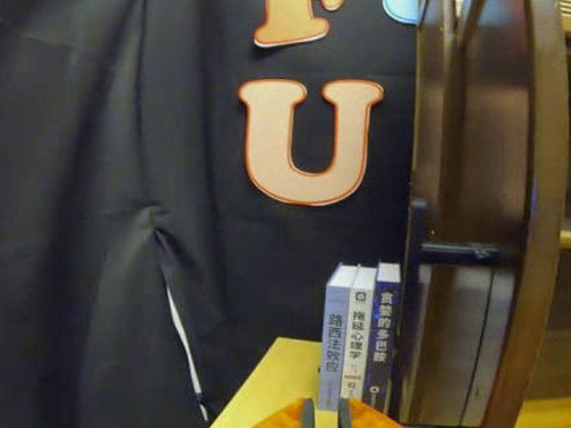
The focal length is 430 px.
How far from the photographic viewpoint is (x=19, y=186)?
58.6 centimetres

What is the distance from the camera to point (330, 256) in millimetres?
1020

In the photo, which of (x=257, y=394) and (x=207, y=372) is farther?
(x=207, y=372)

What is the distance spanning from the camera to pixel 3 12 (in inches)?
18.74

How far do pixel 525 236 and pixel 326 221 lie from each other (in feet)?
2.954

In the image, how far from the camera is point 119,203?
89.2 cm

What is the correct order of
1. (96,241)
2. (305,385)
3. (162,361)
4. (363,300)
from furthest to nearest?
(162,361), (96,241), (305,385), (363,300)

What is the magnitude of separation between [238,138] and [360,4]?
19.40 inches

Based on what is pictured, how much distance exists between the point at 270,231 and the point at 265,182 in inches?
5.42

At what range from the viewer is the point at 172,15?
98.5 cm

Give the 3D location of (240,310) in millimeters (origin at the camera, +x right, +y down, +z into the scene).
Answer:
(-123, 292, 1097)

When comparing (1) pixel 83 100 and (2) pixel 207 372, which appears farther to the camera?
(2) pixel 207 372

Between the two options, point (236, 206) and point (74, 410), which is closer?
point (74, 410)

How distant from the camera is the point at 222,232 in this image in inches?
42.28

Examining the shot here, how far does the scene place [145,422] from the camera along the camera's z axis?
89.9cm

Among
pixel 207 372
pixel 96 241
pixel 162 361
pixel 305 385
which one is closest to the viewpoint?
pixel 305 385

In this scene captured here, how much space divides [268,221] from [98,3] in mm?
719

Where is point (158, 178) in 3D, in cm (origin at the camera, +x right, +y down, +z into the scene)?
(-31.1, -9.5, 99.6)

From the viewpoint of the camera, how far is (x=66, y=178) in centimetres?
71.8

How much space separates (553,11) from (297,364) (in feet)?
2.847

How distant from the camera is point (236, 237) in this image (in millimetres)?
1070

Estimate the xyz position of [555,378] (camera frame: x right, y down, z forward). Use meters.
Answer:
(0.423, 0.311, 0.529)

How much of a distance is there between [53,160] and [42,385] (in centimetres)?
46.2
